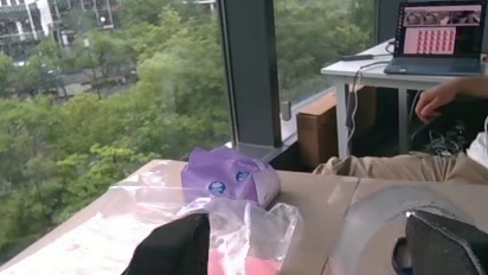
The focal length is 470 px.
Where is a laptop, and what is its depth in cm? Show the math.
Pixel: (440, 33)
Edges: (396, 36), (483, 36)
Apparent span = 483 - 396 = 87 px
Real span ≈ 26.0 cm
Distance from the camera = focal length · real span / apparent span = 470 · 26.0 / 87 = 140.5 cm
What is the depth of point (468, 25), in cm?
142.2
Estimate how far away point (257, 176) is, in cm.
63.3
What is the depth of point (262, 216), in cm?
56.4
